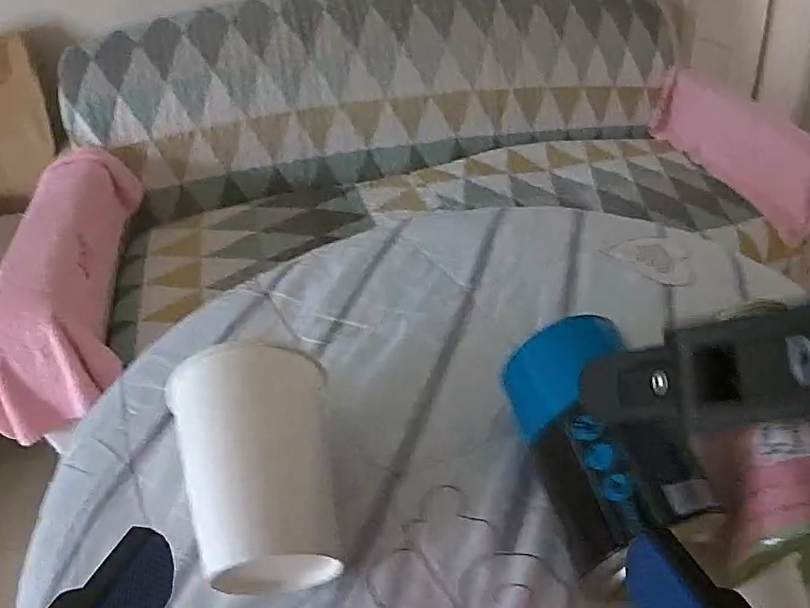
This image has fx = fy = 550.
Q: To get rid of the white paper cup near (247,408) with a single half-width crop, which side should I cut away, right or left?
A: left
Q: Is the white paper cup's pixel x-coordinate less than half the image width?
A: yes
